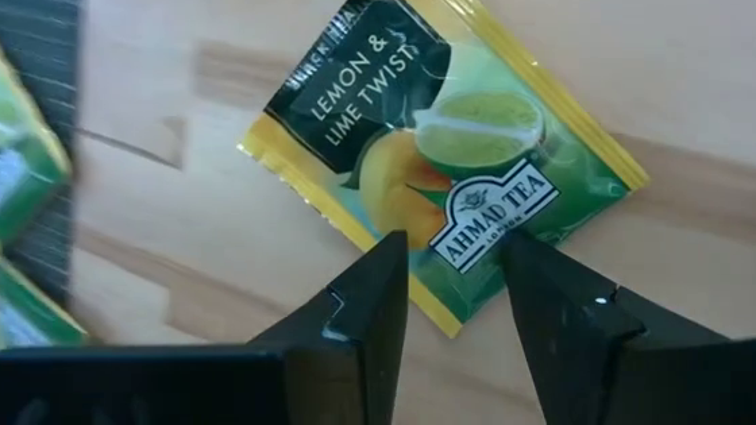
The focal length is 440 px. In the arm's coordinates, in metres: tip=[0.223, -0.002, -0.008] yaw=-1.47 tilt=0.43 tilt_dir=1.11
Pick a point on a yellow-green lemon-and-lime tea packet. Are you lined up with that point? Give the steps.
Yellow-green lemon-and-lime tea packet: at (440, 169)
Going straight down, the gripper lands at: (466, 257)
Error right in the image ≈ -0.005 m
Error up in the image ≈ 0.023 m
Image right, in the arm's axes = (cos(yaw), sin(yaw)) = (cos(-1.47), sin(-1.47)) = (0.101, -0.995)
Image up, in the arm's axes = (-sin(yaw), cos(yaw)) = (0.995, 0.101)
Move = error right × image right + error up × image up = -0.005 × (0.101, -0.995) + 0.023 × (0.995, 0.101) = (0.022, 0.007) m
Target = tip + move = (0.223, -0.002) + (0.022, 0.007) = (0.245, 0.005) m
Length of the move = √(0.022² + 0.007²) = 0.023 m
Lined up (within 0.02 m)? 0.023 ≥ 0.02, so no
